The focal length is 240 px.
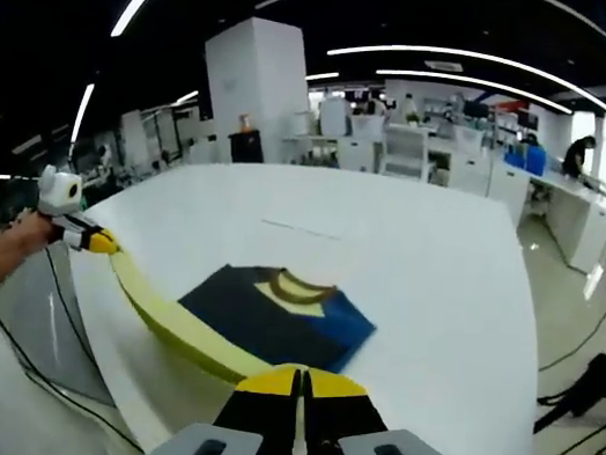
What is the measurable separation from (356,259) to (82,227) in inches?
20.35

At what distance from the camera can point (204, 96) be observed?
351.8 centimetres

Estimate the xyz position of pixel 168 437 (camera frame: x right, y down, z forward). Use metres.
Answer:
(-0.167, 0.256, 0.186)

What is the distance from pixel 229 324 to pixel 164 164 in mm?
5905

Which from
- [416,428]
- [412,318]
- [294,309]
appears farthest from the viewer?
[294,309]

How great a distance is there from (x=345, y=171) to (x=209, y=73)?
137.29 inches

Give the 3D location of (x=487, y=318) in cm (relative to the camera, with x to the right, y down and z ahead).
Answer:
(30.4, 13.8, 29.7)

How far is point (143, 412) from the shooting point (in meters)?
0.211

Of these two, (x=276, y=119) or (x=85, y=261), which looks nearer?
(x=85, y=261)

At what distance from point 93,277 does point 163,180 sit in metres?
1.189

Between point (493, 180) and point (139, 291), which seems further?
point (493, 180)

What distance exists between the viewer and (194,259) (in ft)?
1.796

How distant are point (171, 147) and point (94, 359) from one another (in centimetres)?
596.9

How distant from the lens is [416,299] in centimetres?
36.9

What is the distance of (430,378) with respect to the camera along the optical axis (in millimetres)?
239

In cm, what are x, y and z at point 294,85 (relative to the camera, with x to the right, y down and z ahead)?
(-10.9, -221.3, 334.9)

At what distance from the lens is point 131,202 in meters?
1.182

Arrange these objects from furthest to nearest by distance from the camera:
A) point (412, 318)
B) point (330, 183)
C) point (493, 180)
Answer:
point (493, 180) → point (330, 183) → point (412, 318)

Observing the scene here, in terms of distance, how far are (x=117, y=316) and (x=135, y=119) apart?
20.135 ft

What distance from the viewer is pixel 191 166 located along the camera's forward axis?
5.880 feet

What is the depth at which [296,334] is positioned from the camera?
0.333 meters

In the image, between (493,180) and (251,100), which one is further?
(251,100)

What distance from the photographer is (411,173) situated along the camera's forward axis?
7.016 ft
